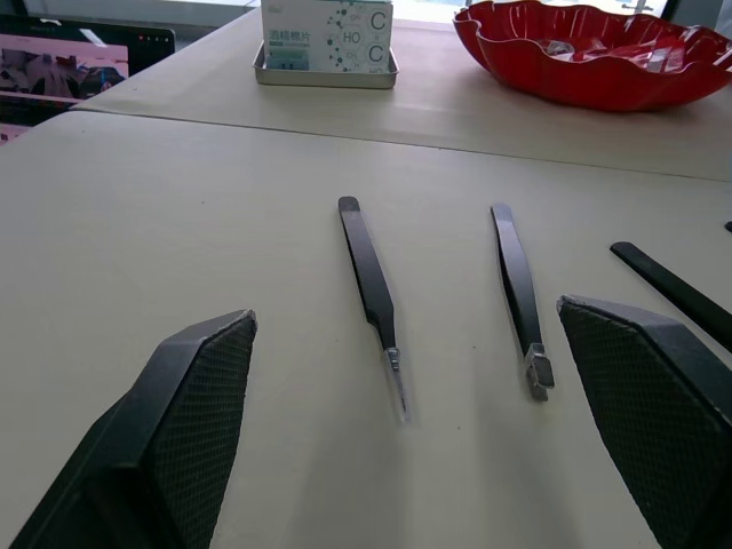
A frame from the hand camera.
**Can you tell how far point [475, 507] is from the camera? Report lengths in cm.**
Approximately 11.3 cm.

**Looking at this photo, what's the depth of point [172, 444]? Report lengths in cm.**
That's 6.2 cm.

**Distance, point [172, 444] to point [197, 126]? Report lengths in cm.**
approx 26.8 cm

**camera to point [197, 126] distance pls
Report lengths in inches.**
Around 11.3 in.

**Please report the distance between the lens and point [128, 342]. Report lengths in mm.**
148 mm from the camera.

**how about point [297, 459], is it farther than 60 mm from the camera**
Yes.

